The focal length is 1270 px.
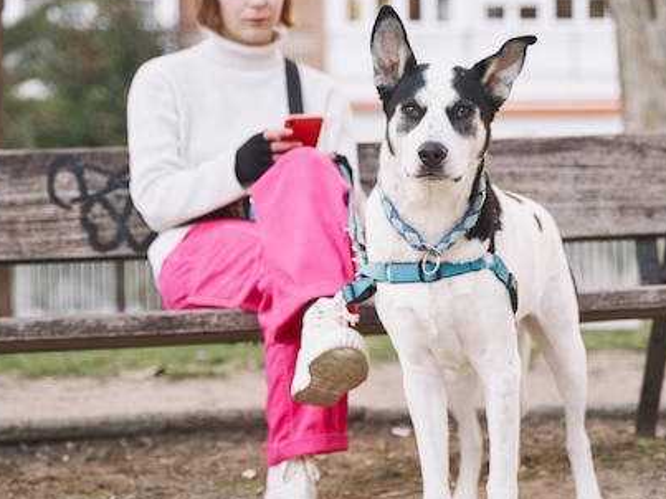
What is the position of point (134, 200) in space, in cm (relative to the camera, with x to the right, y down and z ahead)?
(-73, -18, 467)

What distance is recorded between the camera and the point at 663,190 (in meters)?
5.59

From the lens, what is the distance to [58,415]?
6.40 metres

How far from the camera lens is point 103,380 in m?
8.17

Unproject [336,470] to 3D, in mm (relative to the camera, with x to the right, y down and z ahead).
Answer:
(14, 896, 5161)

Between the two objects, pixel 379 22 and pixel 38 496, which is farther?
pixel 38 496

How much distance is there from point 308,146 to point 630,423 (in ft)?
7.86

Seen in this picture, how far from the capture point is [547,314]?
13.5 feet

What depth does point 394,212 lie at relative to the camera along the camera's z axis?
366 cm

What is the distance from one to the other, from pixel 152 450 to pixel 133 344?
117 cm

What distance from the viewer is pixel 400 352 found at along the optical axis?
3.71 m

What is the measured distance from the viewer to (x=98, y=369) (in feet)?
28.8

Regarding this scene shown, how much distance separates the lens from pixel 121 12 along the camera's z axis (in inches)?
855

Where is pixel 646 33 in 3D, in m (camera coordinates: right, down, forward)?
(2.49, -1.71, 9.99)

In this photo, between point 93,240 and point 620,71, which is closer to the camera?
point 93,240

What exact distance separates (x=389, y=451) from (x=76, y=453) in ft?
4.50

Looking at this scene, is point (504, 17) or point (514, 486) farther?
point (504, 17)

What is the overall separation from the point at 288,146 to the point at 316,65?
2700cm

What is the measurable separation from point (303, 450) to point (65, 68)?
20165 millimetres

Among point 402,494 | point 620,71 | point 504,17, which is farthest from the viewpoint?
point 504,17

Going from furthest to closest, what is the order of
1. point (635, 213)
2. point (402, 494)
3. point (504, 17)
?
point (504, 17), point (635, 213), point (402, 494)

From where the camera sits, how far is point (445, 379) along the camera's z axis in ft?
13.9

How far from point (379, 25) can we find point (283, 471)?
1436 mm
